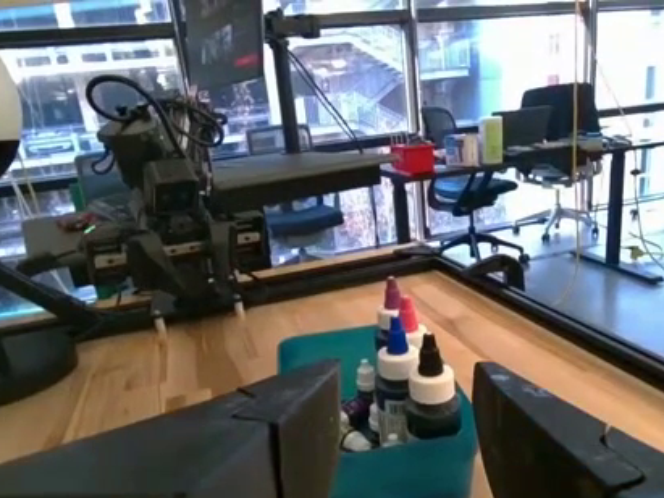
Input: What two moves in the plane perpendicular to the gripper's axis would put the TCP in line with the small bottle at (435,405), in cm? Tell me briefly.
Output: Shift 3.2 centimeters to the right and 11.5 centimeters down.
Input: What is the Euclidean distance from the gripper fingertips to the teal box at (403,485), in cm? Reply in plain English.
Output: Straight-line range from the fingertips to the teal box at (403,485): 22.4 centimeters.
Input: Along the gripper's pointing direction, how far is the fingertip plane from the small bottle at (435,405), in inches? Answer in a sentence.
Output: Along the tool axis, the small bottle at (435,405) sits beyond the tool tip by 6.8 inches.
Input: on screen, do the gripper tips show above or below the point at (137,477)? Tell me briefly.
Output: The gripper tips appear above the point at (137,477) in the picture.
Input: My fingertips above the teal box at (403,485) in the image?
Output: Yes.
